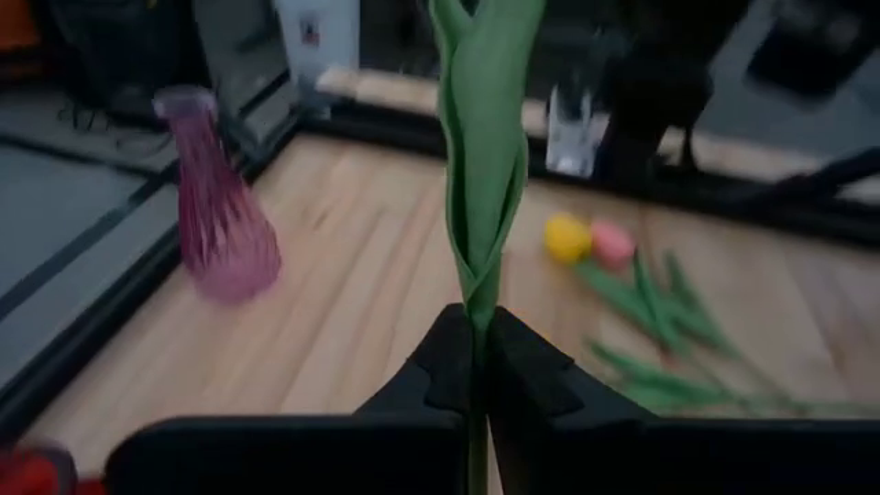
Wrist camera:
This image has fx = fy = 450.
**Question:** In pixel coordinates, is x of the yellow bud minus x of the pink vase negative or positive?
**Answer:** Positive

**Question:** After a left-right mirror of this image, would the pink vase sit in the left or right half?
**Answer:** Right

